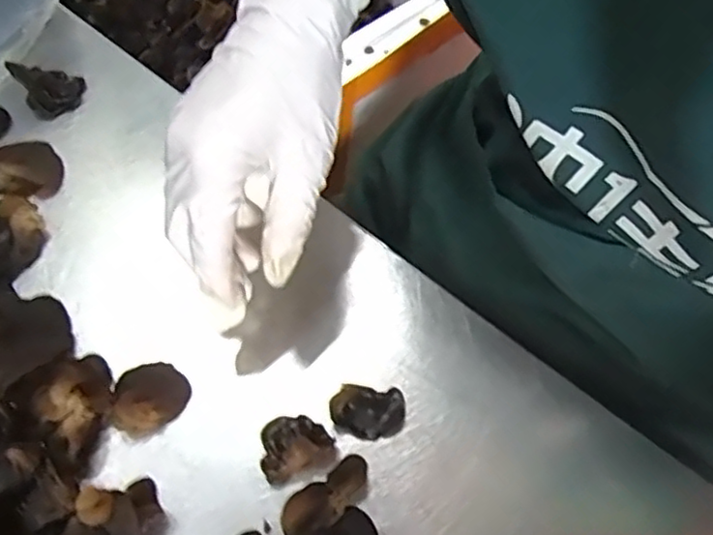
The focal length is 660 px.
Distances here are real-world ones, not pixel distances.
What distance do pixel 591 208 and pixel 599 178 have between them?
14mm

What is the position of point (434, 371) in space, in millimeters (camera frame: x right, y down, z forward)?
(39, 53, 344)

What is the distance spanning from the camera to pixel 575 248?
0.321m

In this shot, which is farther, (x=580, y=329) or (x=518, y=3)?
(x=580, y=329)

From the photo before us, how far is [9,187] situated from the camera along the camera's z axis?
36.1 centimetres

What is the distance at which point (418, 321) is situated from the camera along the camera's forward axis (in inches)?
14.05

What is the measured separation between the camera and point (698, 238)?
239 mm

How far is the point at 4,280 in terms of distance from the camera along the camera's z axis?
0.341m

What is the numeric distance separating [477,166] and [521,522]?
7.46 inches

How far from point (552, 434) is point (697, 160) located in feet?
0.555

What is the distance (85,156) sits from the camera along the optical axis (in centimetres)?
38.6

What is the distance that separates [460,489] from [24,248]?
257 mm

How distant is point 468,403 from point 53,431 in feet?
0.661

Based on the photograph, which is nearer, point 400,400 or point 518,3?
point 518,3

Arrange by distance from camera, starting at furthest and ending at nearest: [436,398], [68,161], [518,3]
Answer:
1. [68,161]
2. [436,398]
3. [518,3]

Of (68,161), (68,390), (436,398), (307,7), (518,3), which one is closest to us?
(518,3)

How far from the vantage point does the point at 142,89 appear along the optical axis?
1.355ft

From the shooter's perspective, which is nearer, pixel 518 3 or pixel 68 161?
pixel 518 3

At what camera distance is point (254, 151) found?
27.4 cm

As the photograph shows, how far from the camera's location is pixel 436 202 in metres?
0.412

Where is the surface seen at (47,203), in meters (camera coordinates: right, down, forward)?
(-0.180, -0.037, 0.372)

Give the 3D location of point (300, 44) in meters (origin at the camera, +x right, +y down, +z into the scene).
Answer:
(-0.024, -0.092, 0.272)

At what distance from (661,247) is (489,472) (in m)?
0.134
